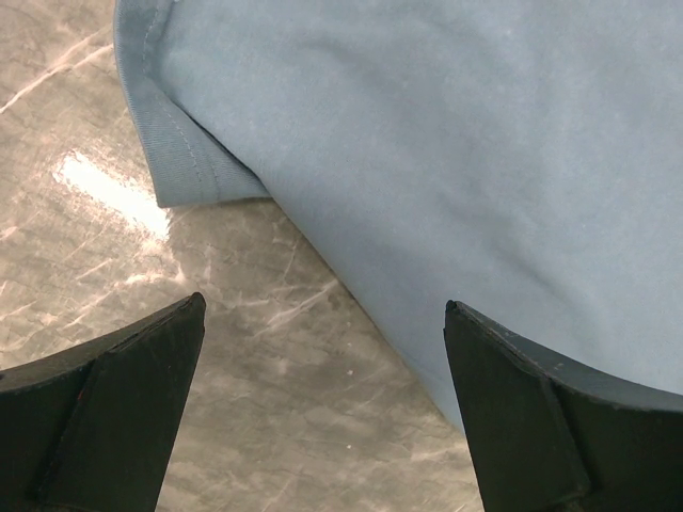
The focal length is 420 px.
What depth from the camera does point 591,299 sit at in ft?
0.746

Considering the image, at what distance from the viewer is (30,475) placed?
0.068 metres

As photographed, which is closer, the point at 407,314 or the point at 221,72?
the point at 221,72

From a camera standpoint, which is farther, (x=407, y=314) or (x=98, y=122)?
(x=407, y=314)

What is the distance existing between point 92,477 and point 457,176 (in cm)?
17.3

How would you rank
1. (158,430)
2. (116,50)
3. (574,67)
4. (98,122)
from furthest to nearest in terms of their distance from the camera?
(574,67) > (98,122) > (116,50) > (158,430)

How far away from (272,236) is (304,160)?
0.118 ft

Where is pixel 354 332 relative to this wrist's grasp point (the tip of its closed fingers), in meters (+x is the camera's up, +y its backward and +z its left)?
(-0.018, -0.055, -0.013)

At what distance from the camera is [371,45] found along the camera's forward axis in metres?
0.172

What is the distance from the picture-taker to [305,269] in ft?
0.630

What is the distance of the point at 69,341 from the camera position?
0.180 metres

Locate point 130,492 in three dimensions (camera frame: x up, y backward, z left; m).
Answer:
(-0.056, -0.099, 0.050)

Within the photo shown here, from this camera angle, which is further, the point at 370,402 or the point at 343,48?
the point at 370,402

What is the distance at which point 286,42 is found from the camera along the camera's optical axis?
165 mm

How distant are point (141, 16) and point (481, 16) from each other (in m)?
0.137

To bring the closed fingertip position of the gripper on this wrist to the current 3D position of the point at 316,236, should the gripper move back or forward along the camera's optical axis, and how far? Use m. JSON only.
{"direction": "forward", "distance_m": 0.039}

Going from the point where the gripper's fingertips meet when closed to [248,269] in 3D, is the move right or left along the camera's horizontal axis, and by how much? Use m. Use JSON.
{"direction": "left", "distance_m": 0.035}

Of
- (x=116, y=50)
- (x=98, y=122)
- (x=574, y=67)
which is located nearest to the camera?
(x=116, y=50)

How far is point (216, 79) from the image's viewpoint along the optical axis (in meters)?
0.164

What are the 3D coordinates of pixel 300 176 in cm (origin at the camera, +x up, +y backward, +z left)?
(3.5, -18.0, 1.7)

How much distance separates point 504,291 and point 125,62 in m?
0.194

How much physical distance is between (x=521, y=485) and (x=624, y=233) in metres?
0.187

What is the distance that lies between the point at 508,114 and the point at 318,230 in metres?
0.103

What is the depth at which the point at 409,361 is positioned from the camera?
8.44 inches

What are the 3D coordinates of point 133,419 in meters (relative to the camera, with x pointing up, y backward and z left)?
(-0.039, -0.100, 0.050)

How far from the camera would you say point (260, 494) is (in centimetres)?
21.8

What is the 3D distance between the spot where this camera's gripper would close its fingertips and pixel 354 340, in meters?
0.063
